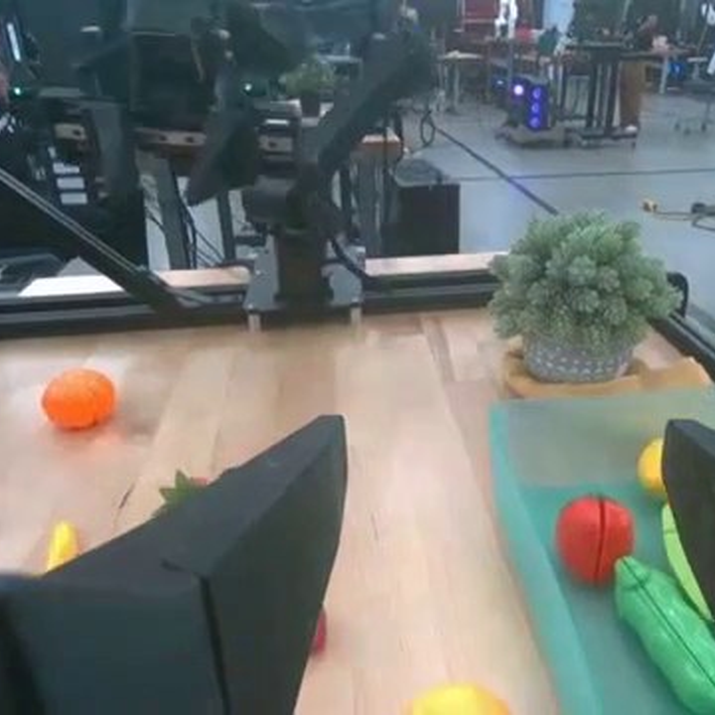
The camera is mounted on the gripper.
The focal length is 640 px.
(1) What's the forward offset of the yellow lemon @ x=646, y=457 from the fingertips along the tool axis? A rough figure will do.
Solution: 28 cm
(2) What's the forward offset of the red fruit @ x=596, y=525 from the fingertips along the tool axis? A rough figure will do.
Solution: 20 cm
(3) What's the forward offset of the pale green ridged toy @ x=686, y=648 from the fingertips along the tool axis? A rough figure will do.
Solution: 13 cm
(4) lateral delta fingertips to the red fruit @ x=596, y=525
A rough figure will do.
Solution: Right 7 cm
(5) hmm, the yellow lemon @ x=646, y=457... left of my hand or right?
Solution: Right
(6) Sideways, where's the pale green ridged toy @ x=686, y=648 compared to the fingertips? A rough figure will do.
Solution: Right 10 cm
